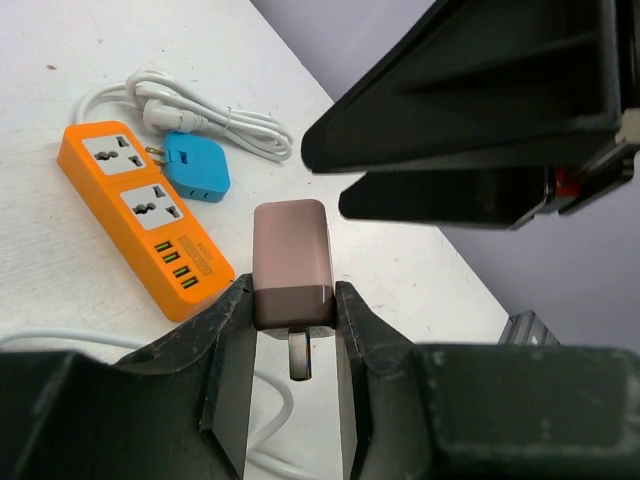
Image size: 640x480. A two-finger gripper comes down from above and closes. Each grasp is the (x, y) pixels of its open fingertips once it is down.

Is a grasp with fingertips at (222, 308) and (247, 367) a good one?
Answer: No

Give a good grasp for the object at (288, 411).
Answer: [[234, 419], [298, 412]]

